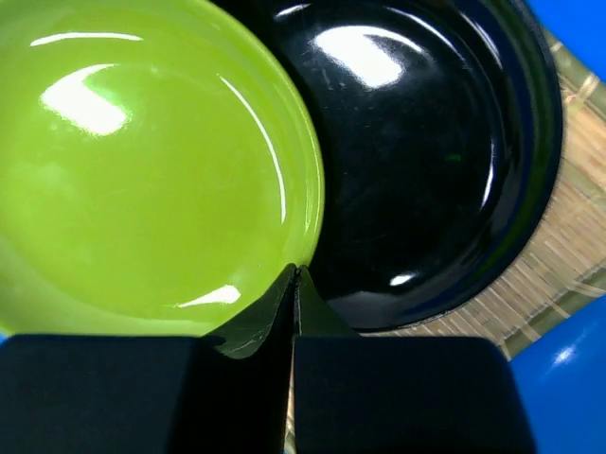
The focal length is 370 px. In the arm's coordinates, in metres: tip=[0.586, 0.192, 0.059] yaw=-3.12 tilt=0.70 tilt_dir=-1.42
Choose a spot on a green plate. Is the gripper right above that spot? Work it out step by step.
Green plate: at (143, 170)
Where the gripper would land: (301, 262)
Error right in the picture ≈ -0.067 m
Error up in the picture ≈ 0.039 m
Picture right, in the arm's axes = (cos(yaw), sin(yaw)) = (cos(-3.12), sin(-3.12)) = (-1.000, -0.022)
Picture up, in the arm's axes = (-sin(yaw), cos(yaw)) = (0.022, -1.000)
Move = error right * picture right + error up * picture up = -0.067 * (-1.000, -0.022) + 0.039 * (0.022, -1.000) = (0.068, -0.038) m
New position = tip + move = (0.586, 0.192) + (0.068, -0.038) = (0.654, 0.154) m
Distance to move = sqrt(0.068^2 + (-0.038)^2) = 0.078 m
Lined up (within 0.02 m)? 0.078 >= 0.02, so no
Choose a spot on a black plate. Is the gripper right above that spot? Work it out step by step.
Black plate: at (426, 161)
Where the gripper would land: (301, 262)
Error right in the picture ≈ 0.052 m
Error up in the picture ≈ 0.043 m
Picture right, in the arm's axes = (cos(yaw), sin(yaw)) = (cos(-3.12), sin(-3.12)) = (-1.000, -0.022)
Picture up, in the arm's axes = (-sin(yaw), cos(yaw)) = (0.022, -1.000)
Move = error right * picture right + error up * picture up = 0.052 * (-1.000, -0.022) + 0.043 * (0.022, -1.000) = (-0.051, -0.044) m
New position = tip + move = (0.586, 0.192) + (-0.051, -0.044) = (0.535, 0.148) m
Distance to move = sqrt((-0.051)^2 + (-0.044)^2) = 0.067 m
Lined up (within 0.02 m)? 0.067 >= 0.02, so no
